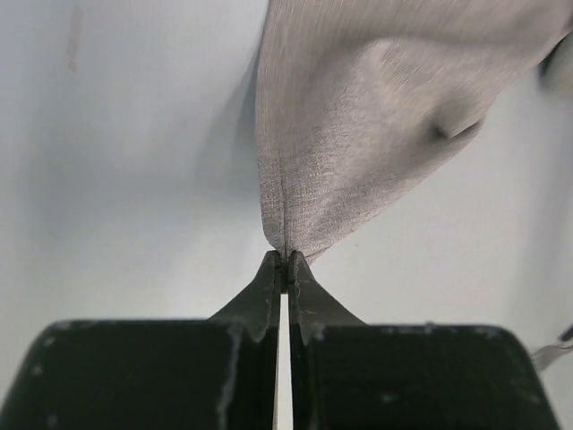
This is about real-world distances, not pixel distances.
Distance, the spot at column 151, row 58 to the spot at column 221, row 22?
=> approx 0.038 m
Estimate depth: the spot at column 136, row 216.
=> 0.166 m.
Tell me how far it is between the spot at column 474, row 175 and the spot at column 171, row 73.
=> About 0.215 m apart.
